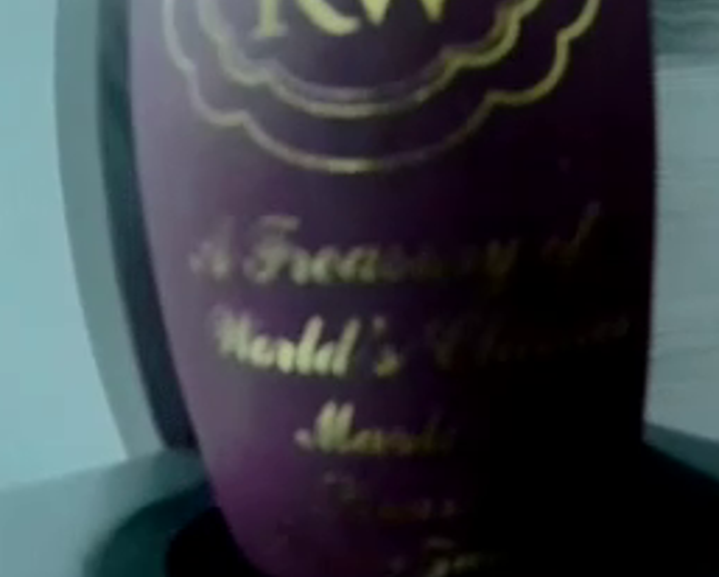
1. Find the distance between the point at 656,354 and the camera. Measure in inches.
6.7 inches
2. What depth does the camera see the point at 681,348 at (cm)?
16.6 centimetres
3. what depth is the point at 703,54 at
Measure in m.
0.123 metres
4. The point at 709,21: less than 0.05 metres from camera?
no
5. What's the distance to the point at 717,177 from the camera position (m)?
0.138 metres
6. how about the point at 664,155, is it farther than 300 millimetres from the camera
no
